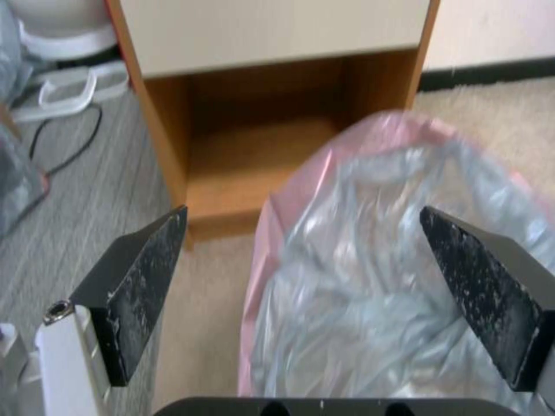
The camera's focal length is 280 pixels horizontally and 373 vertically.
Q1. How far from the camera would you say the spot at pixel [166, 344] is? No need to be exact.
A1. 46 cm.

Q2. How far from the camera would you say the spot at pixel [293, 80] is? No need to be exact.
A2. 71 cm.

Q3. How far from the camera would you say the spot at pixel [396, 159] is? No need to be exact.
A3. 23 cm.

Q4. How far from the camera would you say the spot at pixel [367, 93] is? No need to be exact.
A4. 57 cm.

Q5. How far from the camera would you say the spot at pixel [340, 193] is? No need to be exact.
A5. 22 cm.

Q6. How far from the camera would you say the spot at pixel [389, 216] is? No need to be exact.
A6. 21 cm.

